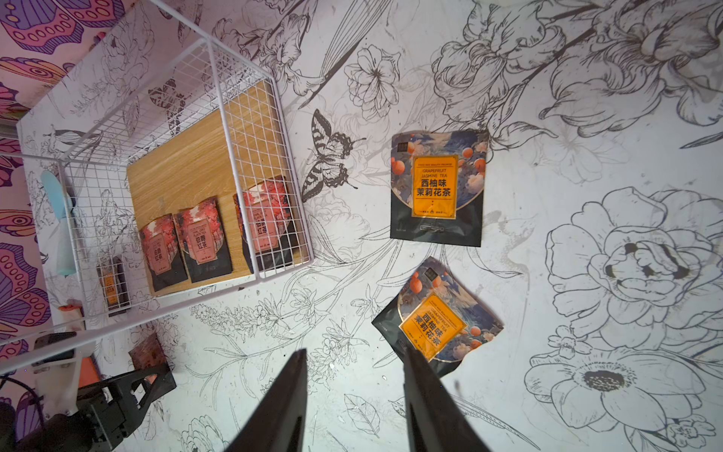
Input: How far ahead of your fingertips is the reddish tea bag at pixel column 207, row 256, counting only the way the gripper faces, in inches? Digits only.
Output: 8.1
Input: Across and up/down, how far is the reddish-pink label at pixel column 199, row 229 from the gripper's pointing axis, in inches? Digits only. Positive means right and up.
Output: -7.9, -2.6
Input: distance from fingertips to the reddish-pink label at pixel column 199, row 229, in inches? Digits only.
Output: 12.0
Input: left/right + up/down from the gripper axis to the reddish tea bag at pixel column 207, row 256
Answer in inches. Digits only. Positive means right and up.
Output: -7.5, -3.7
